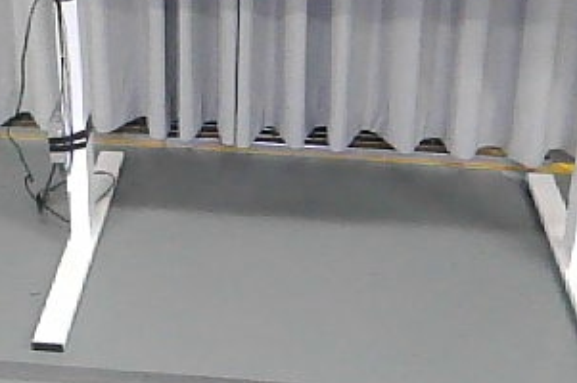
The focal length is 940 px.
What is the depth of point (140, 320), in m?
1.883
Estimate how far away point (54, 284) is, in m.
1.959
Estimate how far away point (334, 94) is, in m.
2.330
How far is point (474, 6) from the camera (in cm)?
216.6
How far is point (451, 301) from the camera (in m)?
1.906
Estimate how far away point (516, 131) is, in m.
2.333
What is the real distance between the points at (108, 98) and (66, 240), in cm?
43.0
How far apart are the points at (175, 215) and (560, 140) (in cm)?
102.2
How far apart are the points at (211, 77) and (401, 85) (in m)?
0.471
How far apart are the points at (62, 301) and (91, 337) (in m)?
0.111
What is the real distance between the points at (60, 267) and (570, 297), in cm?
106.4
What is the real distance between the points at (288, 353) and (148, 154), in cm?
76.7
